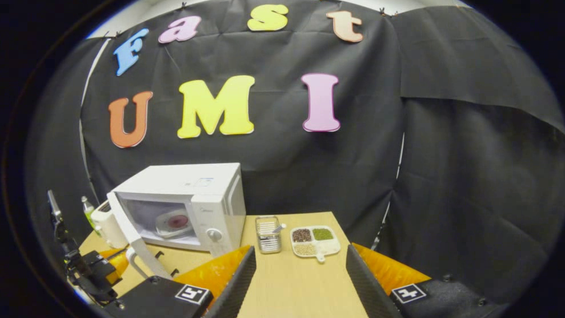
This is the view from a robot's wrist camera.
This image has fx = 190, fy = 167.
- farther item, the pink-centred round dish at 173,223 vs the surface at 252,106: The surface at 252,106.
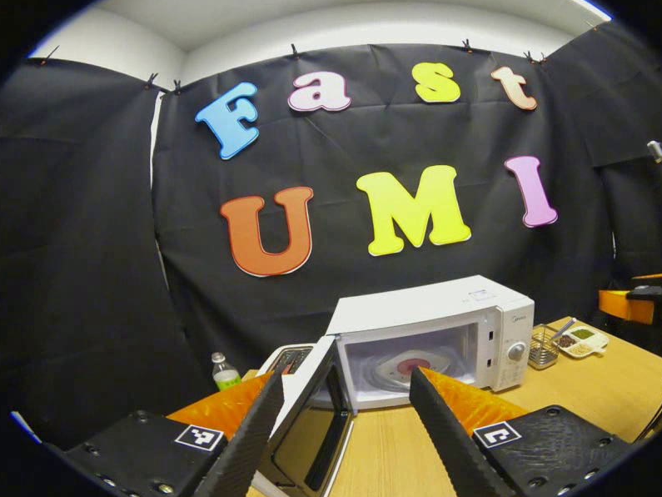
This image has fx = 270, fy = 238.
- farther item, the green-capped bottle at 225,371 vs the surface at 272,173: The surface at 272,173.
